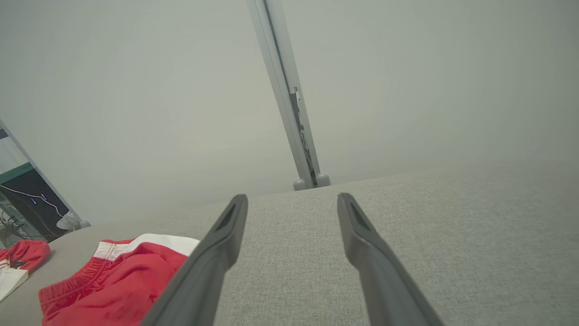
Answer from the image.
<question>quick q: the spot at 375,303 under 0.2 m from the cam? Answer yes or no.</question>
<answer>Yes</answer>
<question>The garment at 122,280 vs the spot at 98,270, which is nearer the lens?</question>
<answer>The garment at 122,280</answer>
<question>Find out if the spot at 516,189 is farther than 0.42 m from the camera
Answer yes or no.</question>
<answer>No</answer>
